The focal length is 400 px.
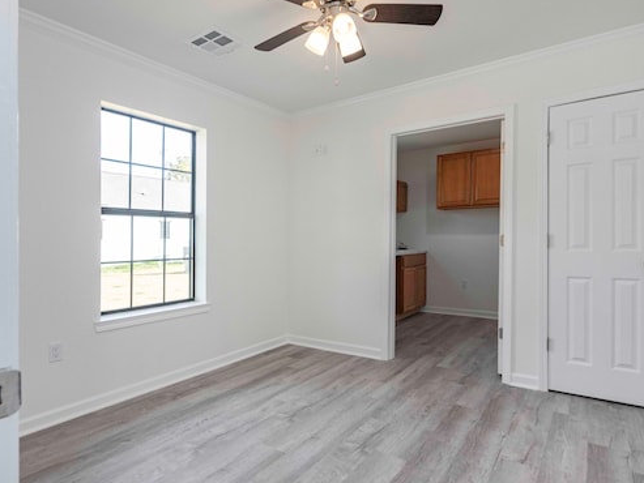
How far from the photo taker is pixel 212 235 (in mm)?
3527

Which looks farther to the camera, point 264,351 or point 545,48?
point 264,351

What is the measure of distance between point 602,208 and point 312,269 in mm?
2550

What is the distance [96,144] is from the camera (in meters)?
2.67

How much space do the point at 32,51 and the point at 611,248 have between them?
13.1 feet

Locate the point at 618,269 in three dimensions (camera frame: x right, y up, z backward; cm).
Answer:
(203, -20, -284)

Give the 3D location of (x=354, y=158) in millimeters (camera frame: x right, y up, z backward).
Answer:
(317, 832, -4029)

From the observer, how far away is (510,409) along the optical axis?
2.75m

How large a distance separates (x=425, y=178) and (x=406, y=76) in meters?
3.11

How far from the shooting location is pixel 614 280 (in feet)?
9.37

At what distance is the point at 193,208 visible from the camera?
3.51m

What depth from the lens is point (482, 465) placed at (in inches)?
81.1

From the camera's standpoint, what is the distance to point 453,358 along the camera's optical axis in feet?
12.8

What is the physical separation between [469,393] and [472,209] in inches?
142

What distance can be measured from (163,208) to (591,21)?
330cm

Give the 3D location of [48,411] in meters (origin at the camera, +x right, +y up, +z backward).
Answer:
(-1.72, -1.07, -2.38)

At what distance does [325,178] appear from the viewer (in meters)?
4.21

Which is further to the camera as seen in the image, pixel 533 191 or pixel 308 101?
pixel 308 101

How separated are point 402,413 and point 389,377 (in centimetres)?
68

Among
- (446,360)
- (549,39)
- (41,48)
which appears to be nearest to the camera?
(41,48)

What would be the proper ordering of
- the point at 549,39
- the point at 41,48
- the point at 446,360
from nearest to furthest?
the point at 41,48 < the point at 549,39 < the point at 446,360

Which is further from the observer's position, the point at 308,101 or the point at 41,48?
the point at 308,101

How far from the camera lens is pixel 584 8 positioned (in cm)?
252
